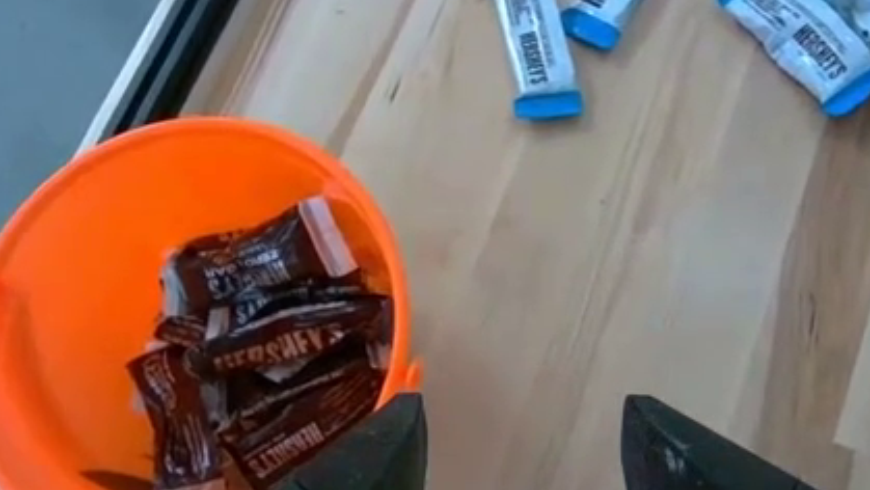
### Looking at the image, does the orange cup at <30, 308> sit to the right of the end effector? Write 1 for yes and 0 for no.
0

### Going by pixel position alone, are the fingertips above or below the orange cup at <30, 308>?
In the photo, the fingertips are below the orange cup at <30, 308>.

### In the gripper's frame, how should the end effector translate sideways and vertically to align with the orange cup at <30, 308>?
It's 16.9 cm to the left and 2.5 cm down.

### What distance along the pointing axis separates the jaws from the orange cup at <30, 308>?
Looks like 12.9 cm.

